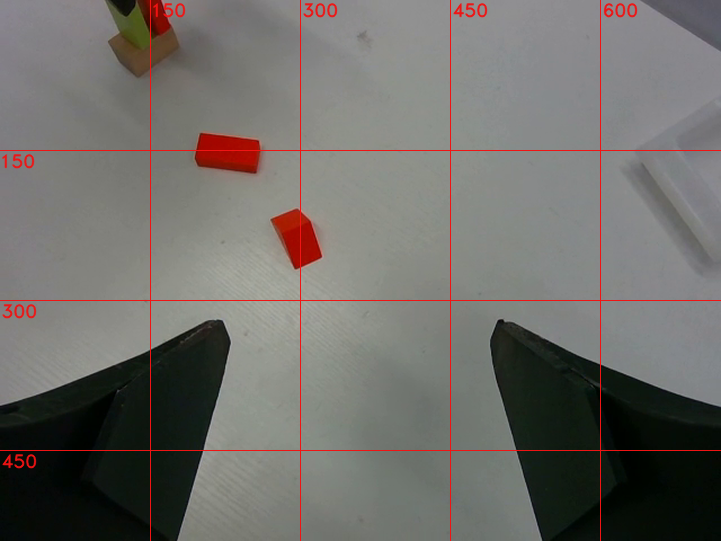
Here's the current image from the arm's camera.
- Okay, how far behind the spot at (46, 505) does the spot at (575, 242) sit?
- 12.9 inches
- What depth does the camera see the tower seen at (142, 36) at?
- 14.4 inches
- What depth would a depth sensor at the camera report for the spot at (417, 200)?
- 15.3 inches
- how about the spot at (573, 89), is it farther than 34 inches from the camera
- no
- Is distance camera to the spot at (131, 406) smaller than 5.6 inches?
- yes
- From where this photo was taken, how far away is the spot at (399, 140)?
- 15.8 inches
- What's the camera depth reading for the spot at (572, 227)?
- 15.7 inches
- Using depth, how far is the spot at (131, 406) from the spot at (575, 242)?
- 15.4 inches
